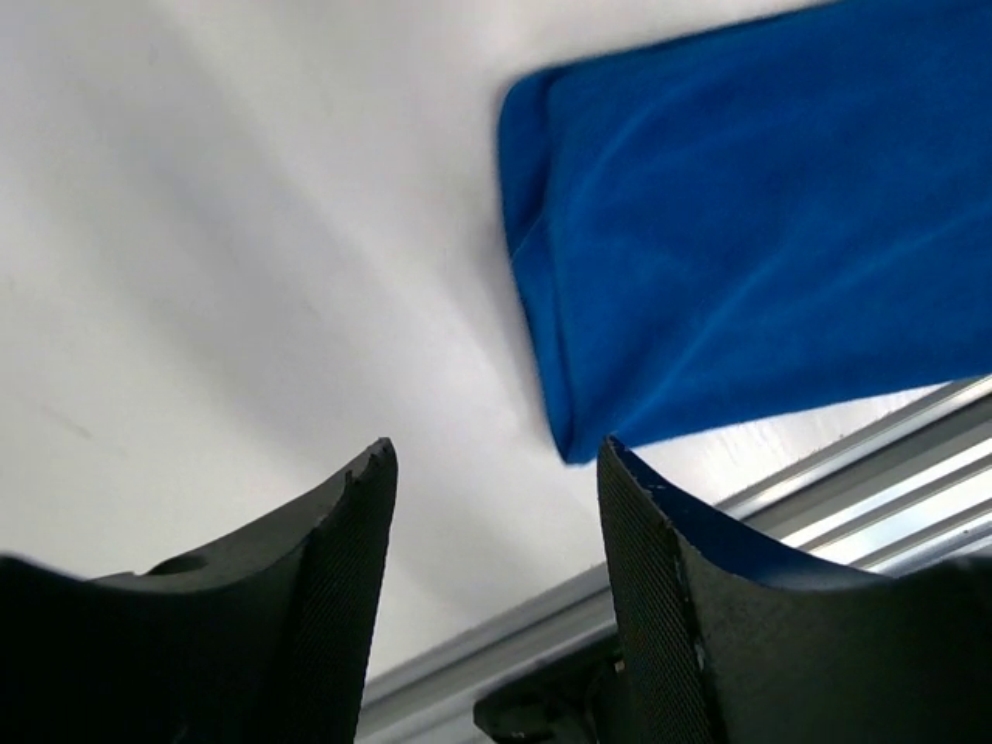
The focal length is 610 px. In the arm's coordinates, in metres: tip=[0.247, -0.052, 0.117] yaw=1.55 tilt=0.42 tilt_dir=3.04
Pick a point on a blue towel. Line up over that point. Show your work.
Blue towel: pixel (749, 208)
Going straight down, the gripper lands at: (485, 292)
Error right in the image ≈ 0.099 m
Error up in the image ≈ 0.034 m
Image right, in the arm's axes = (cos(yaw), sin(yaw)) = (cos(1.55), sin(1.55)) = (0.021, 1.000)
Image up, in the arm's axes = (-sin(yaw), cos(yaw)) = (-1.000, 0.021)
Move = error right * image right + error up * image up = 0.099 * (0.021, 1.000) + 0.034 * (-1.000, 0.021) = (-0.032, 0.100) m
Goal = tip + move = (0.247, -0.052) + (-0.032, 0.100) = (0.215, 0.048) m
Length of the move = sqrt((-0.032)^2 + 0.100^2) = 0.105 m
Lined up before moving (within 0.02 m)? 0.105 >= 0.02, so no
